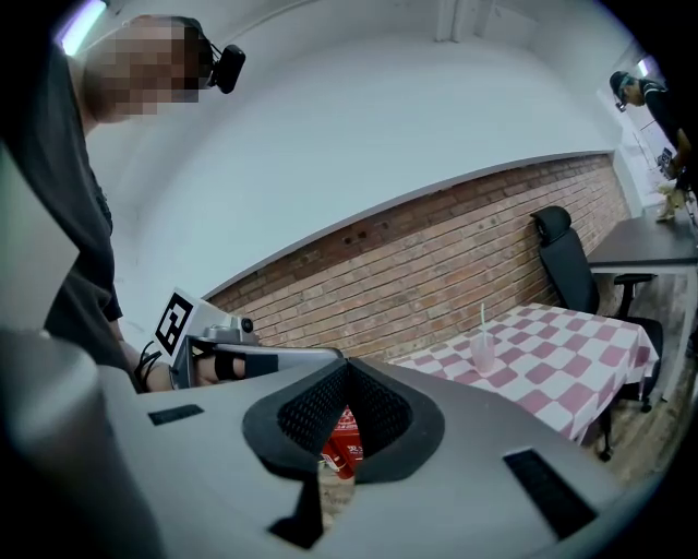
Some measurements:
Need depth of the spot at (400, 282) from the camera. 750 mm.
Find the straw and give the pixel. If something is missing from the image, reply "n/a". (482, 318)
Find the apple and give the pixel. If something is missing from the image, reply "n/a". n/a
Locate the cup and estimate the distance from the camera (millimeters). If something is missing from the image, reply "n/a". (482, 355), 406 mm
Less than 2000 mm from the camera: is that where the spot at (293, 325) is? Return a boolean. True
